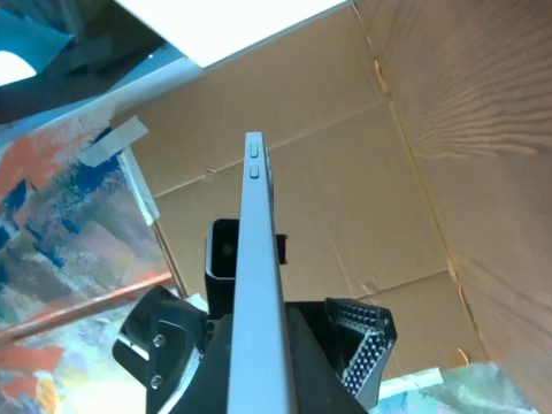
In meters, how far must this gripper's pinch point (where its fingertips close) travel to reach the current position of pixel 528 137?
0.36

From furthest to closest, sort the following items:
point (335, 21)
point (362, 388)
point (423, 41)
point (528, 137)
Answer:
point (335, 21) → point (423, 41) → point (528, 137) → point (362, 388)

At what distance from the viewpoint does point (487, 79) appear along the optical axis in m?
0.38

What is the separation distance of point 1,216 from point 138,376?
34.34 inches

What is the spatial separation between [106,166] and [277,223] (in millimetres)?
427

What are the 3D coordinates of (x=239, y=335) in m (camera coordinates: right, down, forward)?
(-0.007, 0.024, 0.070)

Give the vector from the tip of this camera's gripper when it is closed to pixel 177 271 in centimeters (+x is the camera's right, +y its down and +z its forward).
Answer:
(-22.9, 12.1, 78.4)

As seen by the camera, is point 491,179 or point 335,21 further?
point 335,21

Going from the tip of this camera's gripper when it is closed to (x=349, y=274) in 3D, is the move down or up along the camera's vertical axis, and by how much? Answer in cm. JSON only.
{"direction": "down", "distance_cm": 11.4}

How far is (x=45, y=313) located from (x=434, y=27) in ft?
3.48

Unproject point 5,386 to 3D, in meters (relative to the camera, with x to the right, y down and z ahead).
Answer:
(-0.768, 0.511, 0.998)

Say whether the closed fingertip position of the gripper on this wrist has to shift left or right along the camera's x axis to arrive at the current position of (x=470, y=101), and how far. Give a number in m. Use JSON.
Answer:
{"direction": "right", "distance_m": 0.224}

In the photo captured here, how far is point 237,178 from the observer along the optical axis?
82.7 cm

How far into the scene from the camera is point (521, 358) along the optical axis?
0.60 metres

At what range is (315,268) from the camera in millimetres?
843

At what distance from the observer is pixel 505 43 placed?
1.074 ft

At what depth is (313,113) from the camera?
31.24 inches

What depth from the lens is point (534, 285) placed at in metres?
0.46

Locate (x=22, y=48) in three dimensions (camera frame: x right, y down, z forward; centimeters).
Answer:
(-43.5, -27.1, 60.3)

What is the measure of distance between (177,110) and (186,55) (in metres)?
0.12

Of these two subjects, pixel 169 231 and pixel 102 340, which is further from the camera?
pixel 102 340

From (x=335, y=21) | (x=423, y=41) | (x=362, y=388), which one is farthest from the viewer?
(x=335, y=21)

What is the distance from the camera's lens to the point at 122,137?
0.84 meters

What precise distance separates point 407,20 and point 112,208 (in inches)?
28.46

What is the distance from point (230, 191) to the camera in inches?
32.85

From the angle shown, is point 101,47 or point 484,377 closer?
point 101,47

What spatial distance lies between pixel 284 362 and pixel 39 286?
1084mm
